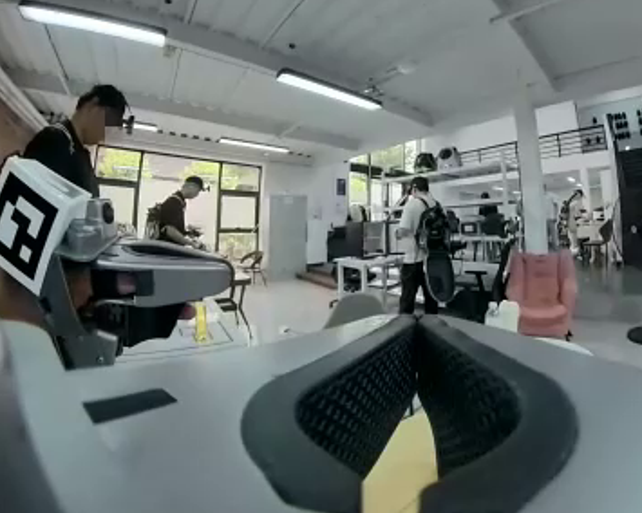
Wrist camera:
The camera's distance to the point at x=358, y=73 comes out to 9 feet.
The actual distance between the point at x=460, y=297 and the point at x=592, y=80 is close to 9 feet.
In camera coordinates, the point at x=592, y=80 has a depth of 5 feet.
How much farther the point at x=273, y=324 is than the point at x=536, y=143 from the camera: 5 feet.
